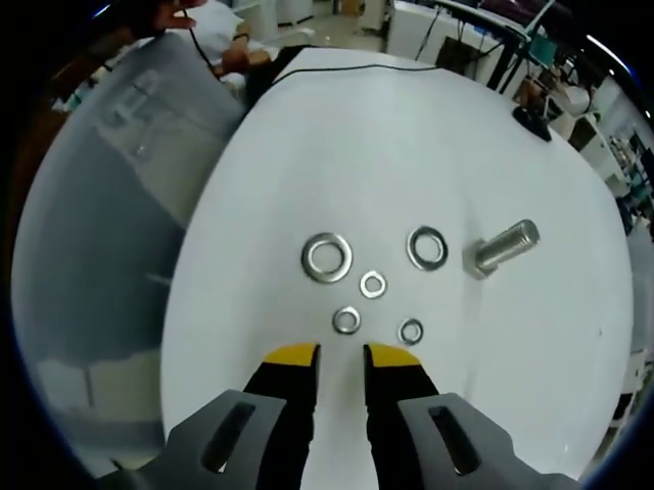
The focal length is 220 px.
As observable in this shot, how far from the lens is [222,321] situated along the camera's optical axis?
137mm

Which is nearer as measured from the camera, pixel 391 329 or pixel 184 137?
pixel 391 329

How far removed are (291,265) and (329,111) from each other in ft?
0.57

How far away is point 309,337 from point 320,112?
0.721 feet

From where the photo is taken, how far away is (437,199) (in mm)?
169

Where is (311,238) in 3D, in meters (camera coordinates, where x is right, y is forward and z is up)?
(-0.017, 0.156, 0.008)

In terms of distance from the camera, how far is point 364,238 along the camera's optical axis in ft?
0.52

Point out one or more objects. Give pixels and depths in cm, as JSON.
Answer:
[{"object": "small washer", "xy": [347, 320], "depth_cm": 13.9}, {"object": "large bolt", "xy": [501, 248], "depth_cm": 11.2}]

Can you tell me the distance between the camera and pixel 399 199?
0.551 ft

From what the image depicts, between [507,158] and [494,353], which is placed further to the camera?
[507,158]

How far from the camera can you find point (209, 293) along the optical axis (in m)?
0.14

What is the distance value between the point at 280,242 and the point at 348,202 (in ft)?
0.20

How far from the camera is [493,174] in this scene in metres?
0.18

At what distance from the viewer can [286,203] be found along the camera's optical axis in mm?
166

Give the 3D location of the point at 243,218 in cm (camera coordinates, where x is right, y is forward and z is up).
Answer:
(-7.3, 16.2, 2.5)

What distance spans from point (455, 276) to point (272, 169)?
176mm

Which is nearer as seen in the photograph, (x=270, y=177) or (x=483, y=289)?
(x=483, y=289)

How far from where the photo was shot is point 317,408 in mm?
119
